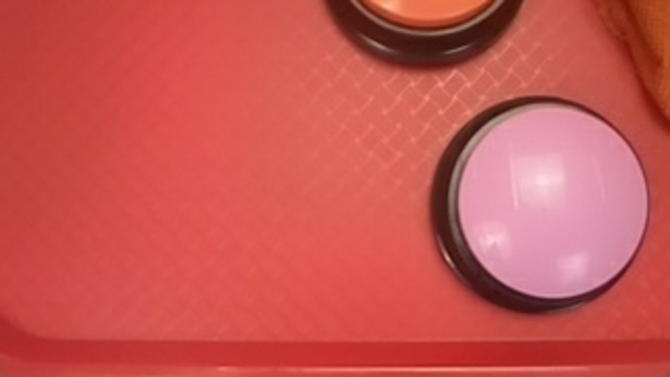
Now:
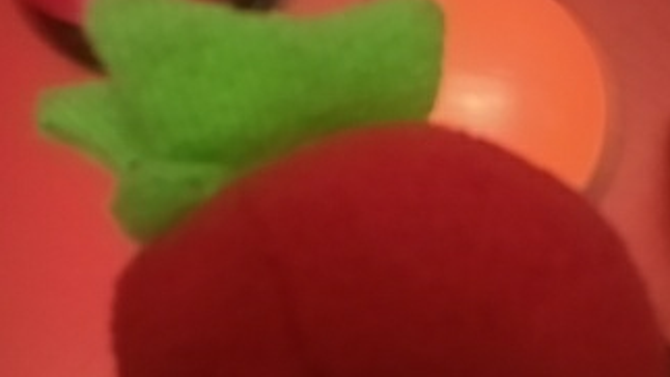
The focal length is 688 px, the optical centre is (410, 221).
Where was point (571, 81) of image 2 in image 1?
out of view
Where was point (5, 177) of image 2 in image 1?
[91, 39]
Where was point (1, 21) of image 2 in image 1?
out of view
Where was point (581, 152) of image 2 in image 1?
out of view
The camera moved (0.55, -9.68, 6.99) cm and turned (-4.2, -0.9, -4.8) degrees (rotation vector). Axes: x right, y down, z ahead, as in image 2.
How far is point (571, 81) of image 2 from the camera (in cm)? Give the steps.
Match in image 1: out of view, so can't triangulate
Estimated depth ≈ 17.9 cm
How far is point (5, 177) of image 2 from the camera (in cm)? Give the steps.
Match in image 1: (91, 39)
Lens distortion: too large to triangulate
Estimated depth ≈ 21.7 cm
